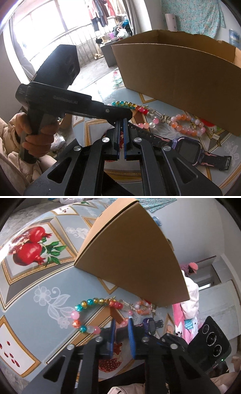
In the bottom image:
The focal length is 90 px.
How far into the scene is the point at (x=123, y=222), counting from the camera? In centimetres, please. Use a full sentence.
The camera is separated from the point at (x=123, y=222) by 6.7 centimetres.
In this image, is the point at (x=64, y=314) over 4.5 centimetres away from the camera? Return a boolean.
true
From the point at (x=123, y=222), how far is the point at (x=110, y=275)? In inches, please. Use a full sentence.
The 3D distance between the point at (x=123, y=222) and the point at (x=110, y=275) comes to 3.6 inches.
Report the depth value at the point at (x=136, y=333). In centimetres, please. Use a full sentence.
The camera is separated from the point at (x=136, y=333) by 9.0 centimetres.
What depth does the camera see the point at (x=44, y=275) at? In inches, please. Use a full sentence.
From the viewpoint of this photo, the point at (x=44, y=275) is 3.4 inches away.
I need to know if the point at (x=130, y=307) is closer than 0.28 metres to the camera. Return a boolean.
true
